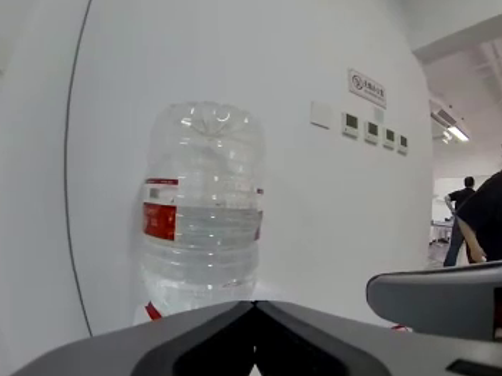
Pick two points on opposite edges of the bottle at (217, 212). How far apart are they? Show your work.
True span ≈ 22.7 cm
Edges: (142, 209), (262, 214)
Span in the image = √((262 - 142)² + (214 - 209)²) = 120 px
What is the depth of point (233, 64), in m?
0.62
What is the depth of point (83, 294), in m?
0.45
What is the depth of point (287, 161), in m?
0.71
